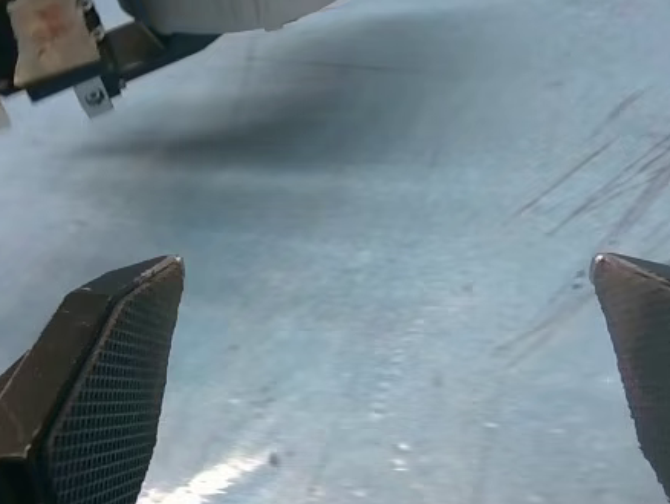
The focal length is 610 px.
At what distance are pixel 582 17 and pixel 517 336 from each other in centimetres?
14.0

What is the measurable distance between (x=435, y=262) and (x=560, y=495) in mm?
70

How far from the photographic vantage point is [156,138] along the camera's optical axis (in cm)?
26.4

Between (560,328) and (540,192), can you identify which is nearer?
(560,328)

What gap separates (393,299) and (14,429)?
0.125 meters

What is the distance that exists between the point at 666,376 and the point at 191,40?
16.1 cm

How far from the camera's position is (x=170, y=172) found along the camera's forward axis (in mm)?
246

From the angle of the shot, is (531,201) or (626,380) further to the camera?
(531,201)

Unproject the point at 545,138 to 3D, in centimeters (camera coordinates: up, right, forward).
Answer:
(3.7, 6.9, 19.7)

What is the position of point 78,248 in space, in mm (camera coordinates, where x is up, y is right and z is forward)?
(1, -102, 237)

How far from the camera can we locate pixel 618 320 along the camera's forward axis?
3.86 inches

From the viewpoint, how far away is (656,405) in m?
0.089

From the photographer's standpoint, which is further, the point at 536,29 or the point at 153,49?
the point at 536,29

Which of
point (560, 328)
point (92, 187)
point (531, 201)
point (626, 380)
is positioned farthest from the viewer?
point (92, 187)

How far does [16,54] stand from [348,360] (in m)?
0.120

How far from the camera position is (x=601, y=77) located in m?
0.206

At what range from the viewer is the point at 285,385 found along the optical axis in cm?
17.0

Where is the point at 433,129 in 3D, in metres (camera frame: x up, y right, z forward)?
(0.044, 0.035, 0.215)

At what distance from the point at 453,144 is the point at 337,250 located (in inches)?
2.20

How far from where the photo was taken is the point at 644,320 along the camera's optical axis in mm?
91

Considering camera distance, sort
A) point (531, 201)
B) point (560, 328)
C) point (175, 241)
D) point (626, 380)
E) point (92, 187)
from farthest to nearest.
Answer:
1. point (92, 187)
2. point (175, 241)
3. point (531, 201)
4. point (560, 328)
5. point (626, 380)

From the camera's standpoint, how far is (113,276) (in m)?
0.087

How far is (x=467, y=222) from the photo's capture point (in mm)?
186
